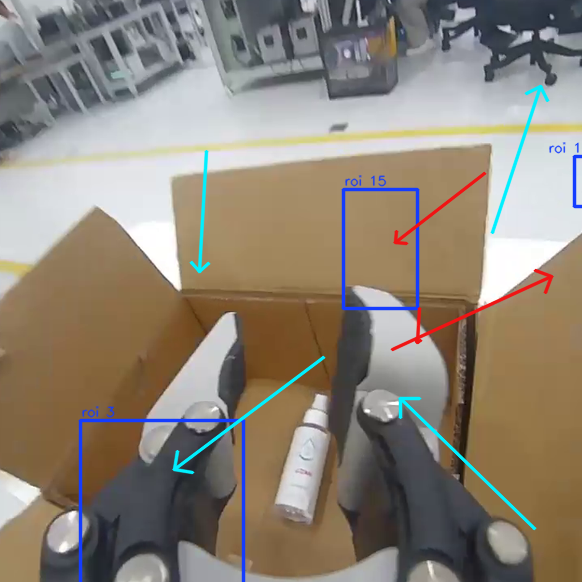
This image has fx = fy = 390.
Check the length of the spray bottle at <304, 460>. around 13.3 centimetres
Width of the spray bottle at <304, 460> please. around 4.0 centimetres
